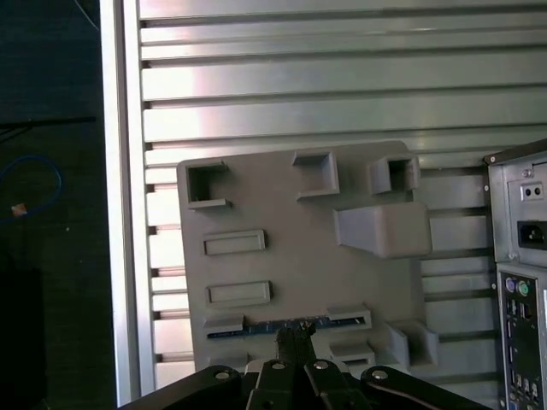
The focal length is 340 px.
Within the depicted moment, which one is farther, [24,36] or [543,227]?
[24,36]

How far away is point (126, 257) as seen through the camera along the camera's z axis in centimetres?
31.5

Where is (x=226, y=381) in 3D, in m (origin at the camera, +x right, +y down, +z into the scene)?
(-0.014, 0.053, 0.103)

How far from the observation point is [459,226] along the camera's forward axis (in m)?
0.324

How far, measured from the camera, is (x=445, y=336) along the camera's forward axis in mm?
323

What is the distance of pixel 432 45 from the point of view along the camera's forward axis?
32.8cm

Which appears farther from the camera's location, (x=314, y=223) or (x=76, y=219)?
(x=76, y=219)

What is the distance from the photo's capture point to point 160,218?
31.8 centimetres

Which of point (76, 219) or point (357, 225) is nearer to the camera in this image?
point (357, 225)

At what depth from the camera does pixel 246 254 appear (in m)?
0.311

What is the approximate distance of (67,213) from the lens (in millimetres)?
1142

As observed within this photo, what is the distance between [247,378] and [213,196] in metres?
0.217

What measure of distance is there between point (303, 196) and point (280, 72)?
0.130 m

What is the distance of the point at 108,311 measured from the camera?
1.128 meters

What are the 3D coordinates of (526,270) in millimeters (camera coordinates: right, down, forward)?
(212, 51, 279)

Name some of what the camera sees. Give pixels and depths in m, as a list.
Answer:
- grey fixture plate (299, 247): 0.312 m

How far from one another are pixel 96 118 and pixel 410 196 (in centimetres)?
115.5

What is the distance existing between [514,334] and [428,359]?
0.086 m
